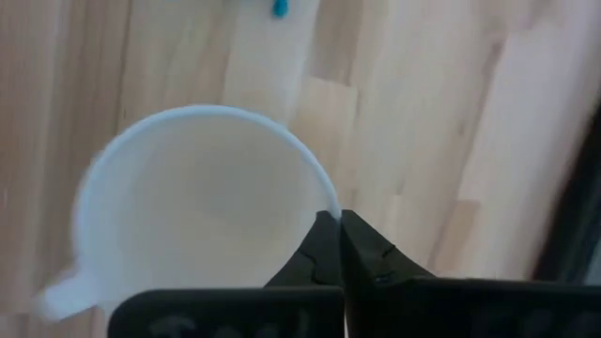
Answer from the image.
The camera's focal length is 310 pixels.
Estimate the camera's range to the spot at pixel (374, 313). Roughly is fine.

6 cm

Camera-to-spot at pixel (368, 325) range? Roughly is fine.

7 cm

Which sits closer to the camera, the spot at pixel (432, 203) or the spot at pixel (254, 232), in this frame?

The spot at pixel (254, 232)

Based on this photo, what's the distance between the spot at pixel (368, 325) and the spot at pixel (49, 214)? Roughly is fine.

19 cm

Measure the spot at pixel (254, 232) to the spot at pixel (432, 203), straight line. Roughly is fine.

14 cm

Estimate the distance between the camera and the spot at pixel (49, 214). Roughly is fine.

17 cm

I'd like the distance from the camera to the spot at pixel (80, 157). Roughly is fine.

17 cm

